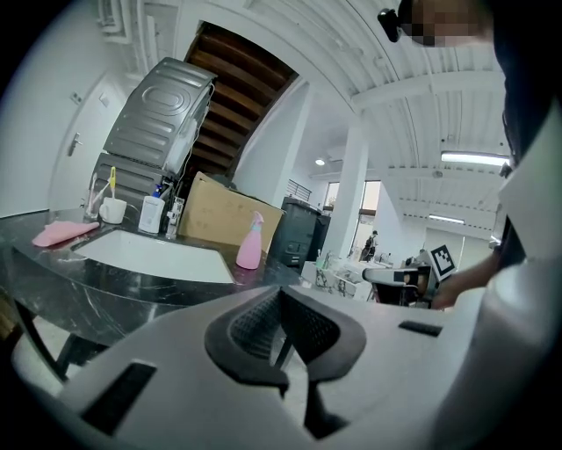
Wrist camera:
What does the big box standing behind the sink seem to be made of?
Brown cardboard
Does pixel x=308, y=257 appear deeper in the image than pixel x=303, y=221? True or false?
true
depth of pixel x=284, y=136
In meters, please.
Roughly 1.19 m from the viewpoint.
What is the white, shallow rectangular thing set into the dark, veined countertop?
It looks like a sink basin.
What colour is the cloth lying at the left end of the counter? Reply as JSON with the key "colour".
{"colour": "pink"}
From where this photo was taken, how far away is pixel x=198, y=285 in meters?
Approximately 0.26 m.
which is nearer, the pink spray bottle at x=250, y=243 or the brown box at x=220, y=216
That would be the pink spray bottle.
